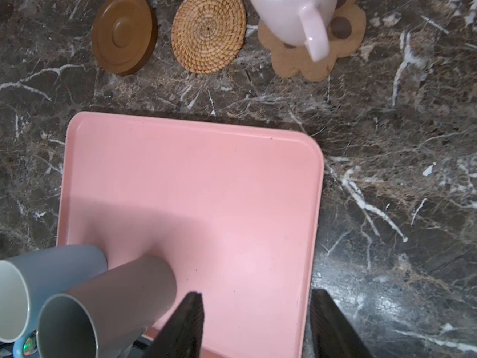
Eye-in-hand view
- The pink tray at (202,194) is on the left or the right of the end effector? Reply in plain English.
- In this image, the pink tray at (202,194) sits on the gripper's left.
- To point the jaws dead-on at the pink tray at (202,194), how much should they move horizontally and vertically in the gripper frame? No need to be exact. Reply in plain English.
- To line the gripper up with the pink tray at (202,194) in its own frame, it should move 0.07 m left and 0.08 m down.
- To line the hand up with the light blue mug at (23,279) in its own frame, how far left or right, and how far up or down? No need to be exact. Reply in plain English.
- Aligning the claw with the light blue mug at (23,279) in the gripper's own frame takes 0.25 m left and 0.13 m down.
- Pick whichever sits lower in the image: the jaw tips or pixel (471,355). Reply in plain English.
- Pixel (471,355) is lower in the image.
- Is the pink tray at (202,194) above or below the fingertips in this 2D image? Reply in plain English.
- The pink tray at (202,194) appears above the fingertips in the 2D image.
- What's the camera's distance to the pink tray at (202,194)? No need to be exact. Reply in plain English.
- The pink tray at (202,194) lies at roughly 0.31 m from the camera.
